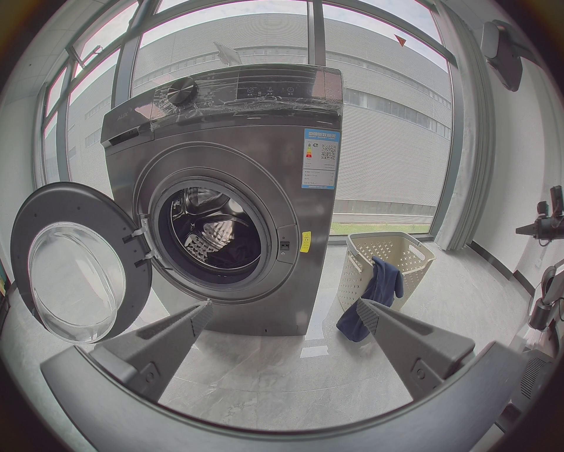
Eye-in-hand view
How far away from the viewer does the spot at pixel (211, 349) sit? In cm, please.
47.7 cm
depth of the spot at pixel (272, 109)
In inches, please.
8.6 in
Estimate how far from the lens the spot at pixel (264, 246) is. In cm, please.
35.1 cm
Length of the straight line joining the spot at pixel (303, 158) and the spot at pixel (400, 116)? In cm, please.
129.9 cm
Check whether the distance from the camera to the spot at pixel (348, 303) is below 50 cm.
No
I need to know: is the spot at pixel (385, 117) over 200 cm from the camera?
No
